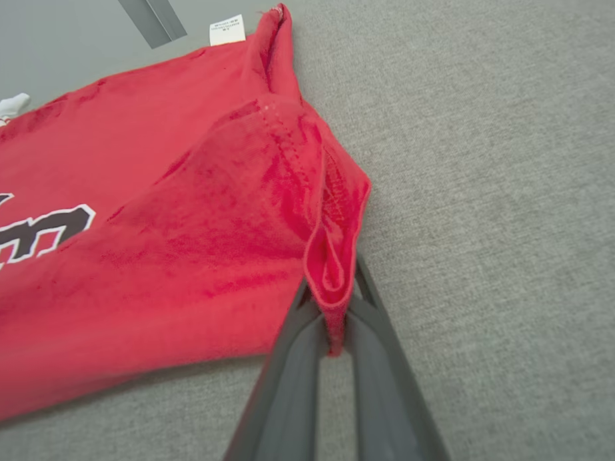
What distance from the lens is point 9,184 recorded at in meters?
0.21

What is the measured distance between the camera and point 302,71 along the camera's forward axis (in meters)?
0.20

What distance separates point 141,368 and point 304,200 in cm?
8.5

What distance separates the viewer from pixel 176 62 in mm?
243

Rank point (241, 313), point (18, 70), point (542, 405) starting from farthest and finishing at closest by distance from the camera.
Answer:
point (18, 70) > point (241, 313) > point (542, 405)

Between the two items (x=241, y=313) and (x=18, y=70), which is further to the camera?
(x=18, y=70)

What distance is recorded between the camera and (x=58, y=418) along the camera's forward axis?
128 millimetres

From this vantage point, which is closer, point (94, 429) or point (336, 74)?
point (94, 429)

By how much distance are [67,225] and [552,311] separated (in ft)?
0.71

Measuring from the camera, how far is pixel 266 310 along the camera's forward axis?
11.7 cm

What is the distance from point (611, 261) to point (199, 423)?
149 mm

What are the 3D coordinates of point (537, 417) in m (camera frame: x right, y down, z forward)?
(0.065, 0.053, 0.088)

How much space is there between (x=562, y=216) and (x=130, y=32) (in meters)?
0.72

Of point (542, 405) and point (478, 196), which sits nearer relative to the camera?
point (542, 405)

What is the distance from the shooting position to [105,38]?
0.60 metres

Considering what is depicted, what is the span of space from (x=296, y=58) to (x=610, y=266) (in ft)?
0.66

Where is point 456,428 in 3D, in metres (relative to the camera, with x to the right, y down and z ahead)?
(0.043, 0.058, 0.093)

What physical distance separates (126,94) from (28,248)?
126mm

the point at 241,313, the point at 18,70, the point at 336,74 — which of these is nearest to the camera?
the point at 241,313

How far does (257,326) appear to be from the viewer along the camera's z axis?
115 mm

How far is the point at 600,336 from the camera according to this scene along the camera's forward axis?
93mm

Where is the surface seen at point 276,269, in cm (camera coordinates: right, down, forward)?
(-1.1, 1.5, 12.5)

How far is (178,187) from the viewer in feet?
0.41
